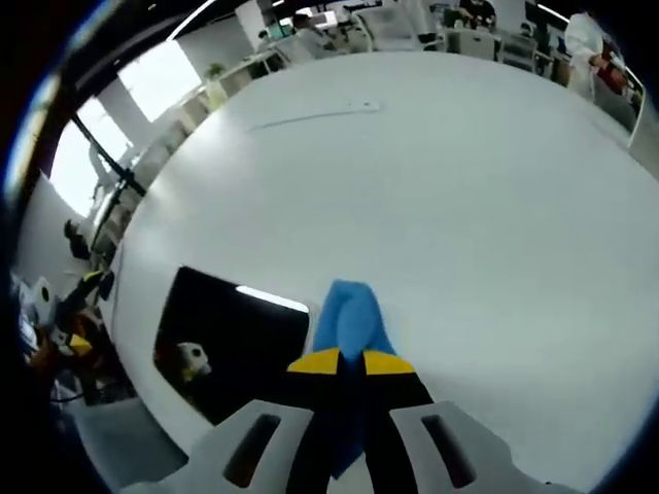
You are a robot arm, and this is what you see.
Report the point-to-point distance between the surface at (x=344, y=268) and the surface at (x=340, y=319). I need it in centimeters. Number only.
7.8

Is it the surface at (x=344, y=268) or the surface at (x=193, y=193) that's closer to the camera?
surface at (x=344, y=268)

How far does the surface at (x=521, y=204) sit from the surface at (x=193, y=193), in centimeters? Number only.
52.4

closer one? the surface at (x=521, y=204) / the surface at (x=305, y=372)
surface at (x=305, y=372)

